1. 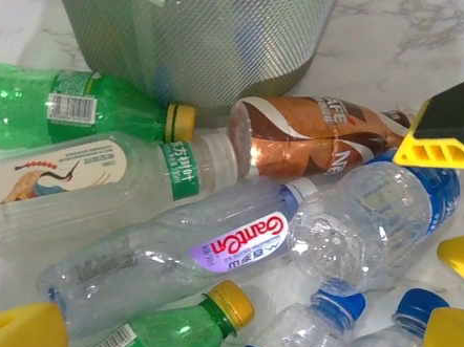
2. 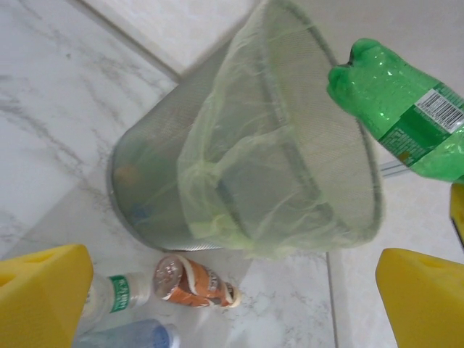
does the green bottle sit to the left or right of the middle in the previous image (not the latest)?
Left.
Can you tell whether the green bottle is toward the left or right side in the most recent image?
Right.
